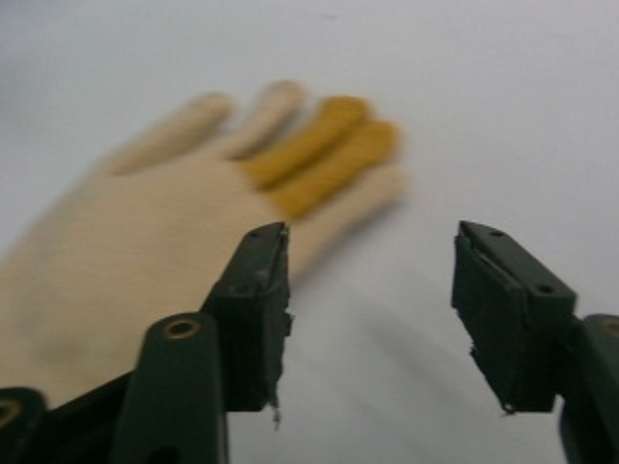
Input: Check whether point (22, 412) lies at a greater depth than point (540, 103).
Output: No.
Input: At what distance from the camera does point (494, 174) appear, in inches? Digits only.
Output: 7
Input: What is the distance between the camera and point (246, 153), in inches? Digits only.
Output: 7
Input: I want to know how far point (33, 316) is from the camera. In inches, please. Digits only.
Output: 6
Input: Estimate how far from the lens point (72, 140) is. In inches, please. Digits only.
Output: 8
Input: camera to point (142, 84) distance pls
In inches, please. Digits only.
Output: 9
